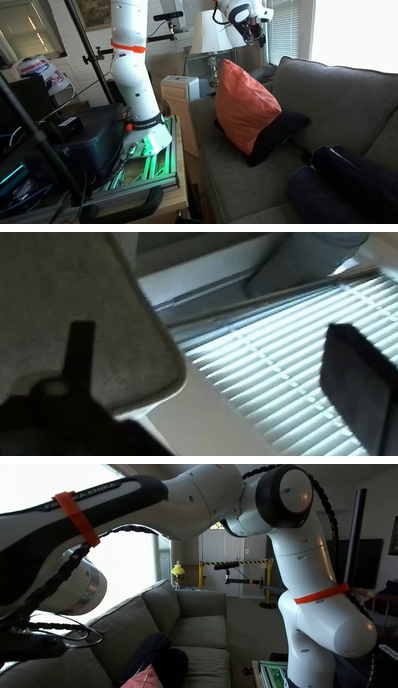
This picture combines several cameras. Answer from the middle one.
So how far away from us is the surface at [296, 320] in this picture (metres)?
Approx. 1.118 metres.
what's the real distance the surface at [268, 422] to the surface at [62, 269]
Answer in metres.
Approx. 0.603 metres.
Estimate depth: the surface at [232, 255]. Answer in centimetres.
Approx. 116.9 centimetres.
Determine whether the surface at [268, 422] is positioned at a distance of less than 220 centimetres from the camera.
Yep.
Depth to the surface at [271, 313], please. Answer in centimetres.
Approx. 111.3 centimetres.
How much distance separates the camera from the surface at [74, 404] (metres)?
Approx. 0.115 metres.
